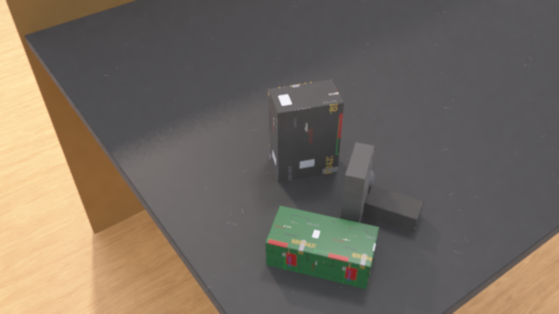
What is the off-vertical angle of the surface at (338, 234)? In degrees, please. 90 deg
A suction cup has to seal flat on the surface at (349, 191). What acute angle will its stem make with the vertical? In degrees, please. 90 deg
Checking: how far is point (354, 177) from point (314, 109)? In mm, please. 138 millimeters
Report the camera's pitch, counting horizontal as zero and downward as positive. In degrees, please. 44 deg
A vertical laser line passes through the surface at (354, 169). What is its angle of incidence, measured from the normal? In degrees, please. 0 deg
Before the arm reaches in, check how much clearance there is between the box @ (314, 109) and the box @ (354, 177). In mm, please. 59 millimeters
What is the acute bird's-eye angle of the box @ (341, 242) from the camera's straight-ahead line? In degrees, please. 73 deg
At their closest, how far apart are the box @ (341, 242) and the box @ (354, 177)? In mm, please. 28 millimeters
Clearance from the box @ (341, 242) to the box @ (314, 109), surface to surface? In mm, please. 104 millimeters
